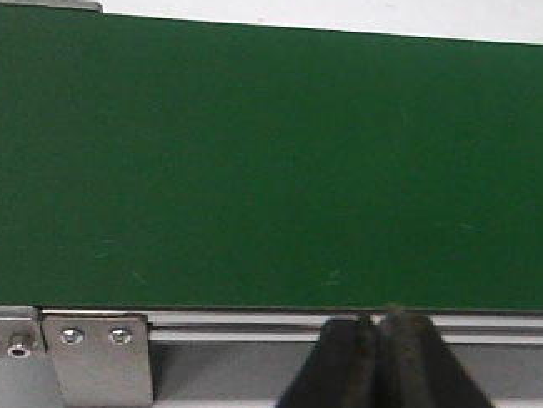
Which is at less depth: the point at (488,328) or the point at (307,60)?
point at (488,328)
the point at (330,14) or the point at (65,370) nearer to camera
point at (65,370)
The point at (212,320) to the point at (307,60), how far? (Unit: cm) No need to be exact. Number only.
13
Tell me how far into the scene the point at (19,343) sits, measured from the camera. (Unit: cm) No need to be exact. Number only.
29
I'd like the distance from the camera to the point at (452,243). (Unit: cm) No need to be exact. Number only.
31
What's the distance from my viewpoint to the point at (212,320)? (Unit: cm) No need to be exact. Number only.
29
